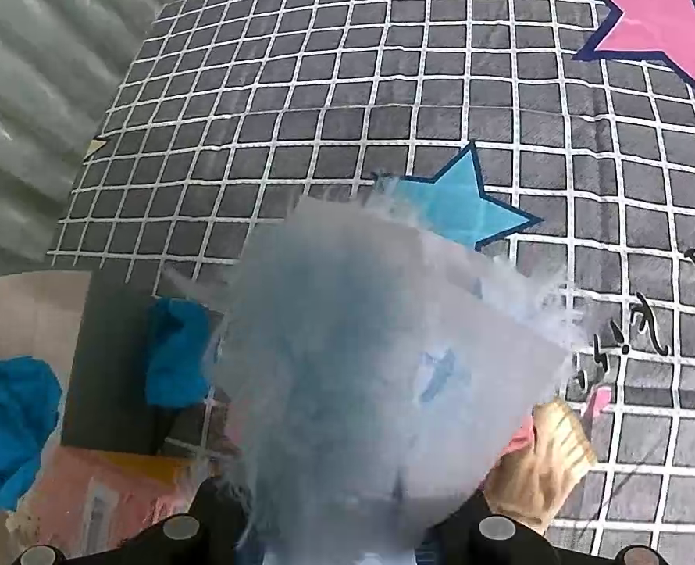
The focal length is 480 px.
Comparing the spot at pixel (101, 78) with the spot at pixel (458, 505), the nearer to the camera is the spot at pixel (458, 505).
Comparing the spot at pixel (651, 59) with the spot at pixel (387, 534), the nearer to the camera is the spot at pixel (387, 534).
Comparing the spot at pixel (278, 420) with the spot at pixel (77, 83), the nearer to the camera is the spot at pixel (278, 420).
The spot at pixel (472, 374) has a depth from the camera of 8 centimeters.
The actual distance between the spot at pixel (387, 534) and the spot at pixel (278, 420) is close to 3 centimeters.
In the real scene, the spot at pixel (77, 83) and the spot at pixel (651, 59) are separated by 116 centimeters, point to point.
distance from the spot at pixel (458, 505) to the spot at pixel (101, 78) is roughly 129 centimeters
